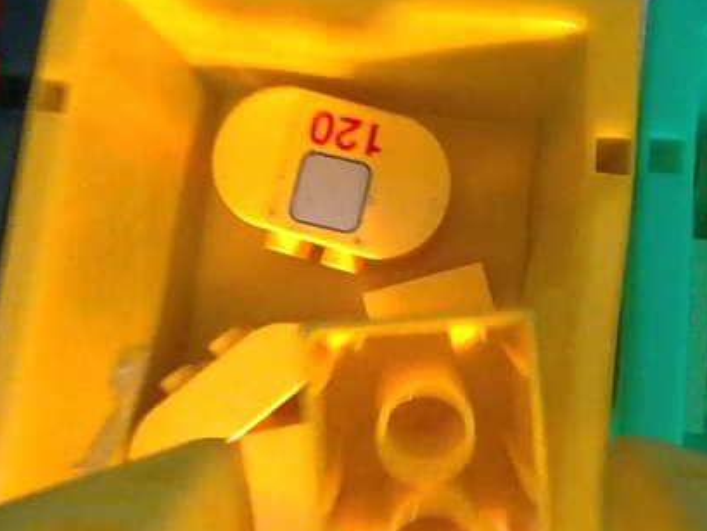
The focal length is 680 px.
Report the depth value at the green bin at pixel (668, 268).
12.2 cm
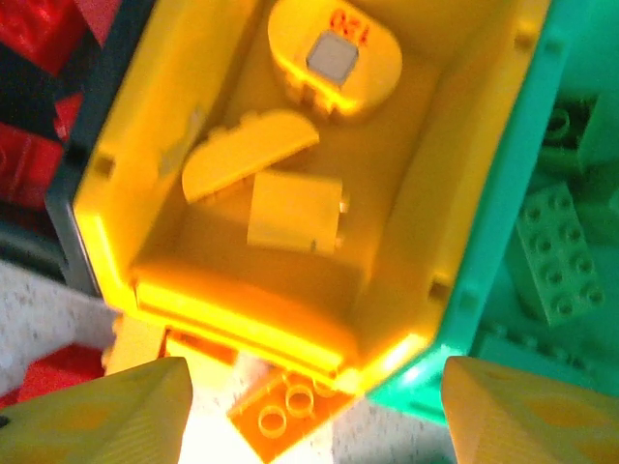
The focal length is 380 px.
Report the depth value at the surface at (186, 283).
15.7 cm
